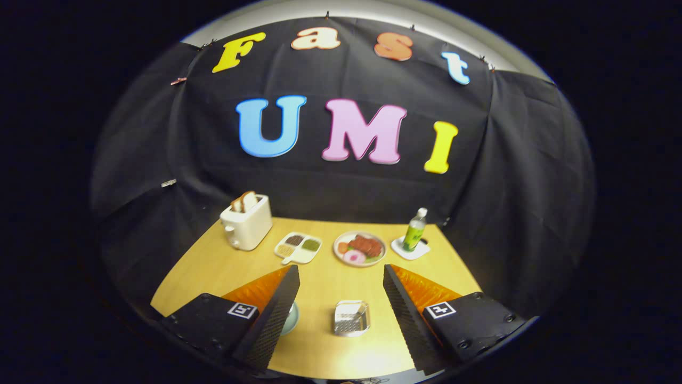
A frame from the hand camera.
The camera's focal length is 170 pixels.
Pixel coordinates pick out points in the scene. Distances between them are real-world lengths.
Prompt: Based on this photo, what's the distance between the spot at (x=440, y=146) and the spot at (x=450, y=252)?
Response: 0.570 m

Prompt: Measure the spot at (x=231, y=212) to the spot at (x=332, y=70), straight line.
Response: 0.743 m

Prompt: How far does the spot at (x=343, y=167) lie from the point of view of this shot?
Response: 0.738 m

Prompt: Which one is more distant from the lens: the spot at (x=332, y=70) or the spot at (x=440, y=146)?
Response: the spot at (x=440, y=146)

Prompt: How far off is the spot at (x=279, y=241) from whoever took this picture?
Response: 0.658 m

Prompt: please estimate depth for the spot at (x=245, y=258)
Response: 0.530 m

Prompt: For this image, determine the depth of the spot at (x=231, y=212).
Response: 0.546 m

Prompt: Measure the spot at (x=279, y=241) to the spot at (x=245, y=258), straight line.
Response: 0.169 m

